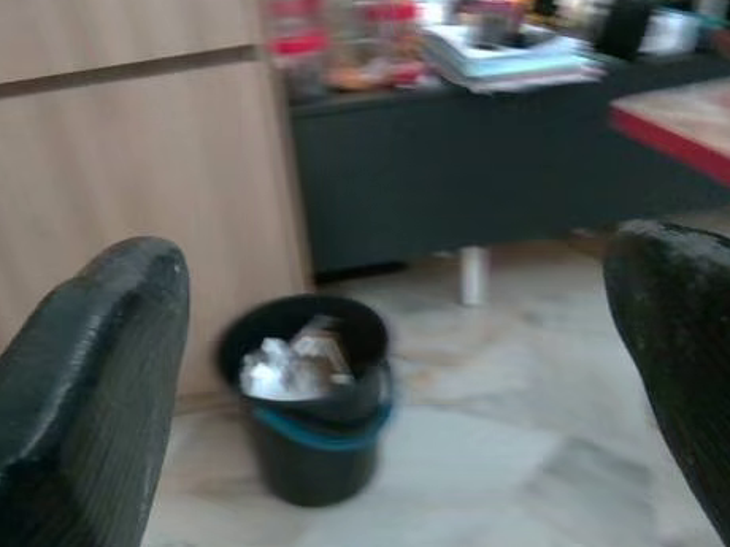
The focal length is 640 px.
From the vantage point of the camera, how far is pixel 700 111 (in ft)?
1.509

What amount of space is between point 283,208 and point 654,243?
94.8 cm

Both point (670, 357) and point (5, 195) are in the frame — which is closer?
point (670, 357)

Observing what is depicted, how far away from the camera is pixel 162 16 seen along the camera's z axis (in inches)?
33.89

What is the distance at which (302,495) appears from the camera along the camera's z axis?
3.282ft

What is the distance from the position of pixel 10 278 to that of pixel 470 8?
1.014 metres

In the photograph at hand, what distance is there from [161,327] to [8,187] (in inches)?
38.99

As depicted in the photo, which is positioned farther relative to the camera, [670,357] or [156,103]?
[156,103]

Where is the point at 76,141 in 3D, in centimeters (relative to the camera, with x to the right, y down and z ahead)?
(-41.4, -18.9, 91.1)

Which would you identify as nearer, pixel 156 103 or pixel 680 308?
pixel 680 308

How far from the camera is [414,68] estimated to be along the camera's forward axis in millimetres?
1155

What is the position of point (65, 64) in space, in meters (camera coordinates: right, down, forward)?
(-0.407, -0.285, 0.865)

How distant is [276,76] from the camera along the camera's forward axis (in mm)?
929

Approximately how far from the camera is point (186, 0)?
858 millimetres

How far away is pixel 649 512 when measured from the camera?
3.176ft

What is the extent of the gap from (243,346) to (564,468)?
0.573 metres

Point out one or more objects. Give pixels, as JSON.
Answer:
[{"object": "bin", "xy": [313, 397]}]

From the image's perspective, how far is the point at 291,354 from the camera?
0.986 m
